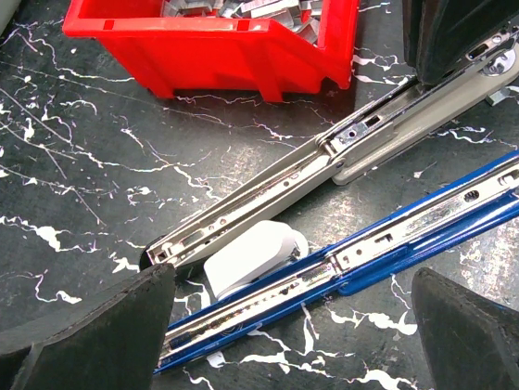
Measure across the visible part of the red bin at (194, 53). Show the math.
Physical span: about 16.4 cm
Opposite edges: (108, 51), (353, 51)
Apparent span = 353 - 108 = 245 px
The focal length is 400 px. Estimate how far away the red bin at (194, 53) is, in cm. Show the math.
Distance from the camera = focal length * physical span / apparent span = 400 * 16.4 / 245 = 26.8 cm
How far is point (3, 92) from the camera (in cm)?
35.6
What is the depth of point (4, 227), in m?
0.318
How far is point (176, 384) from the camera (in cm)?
25.9
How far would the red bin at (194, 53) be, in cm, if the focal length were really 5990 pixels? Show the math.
Distance from the camera = focal length * physical span / apparent span = 5990 * 16.4 / 245 = 401.0 cm
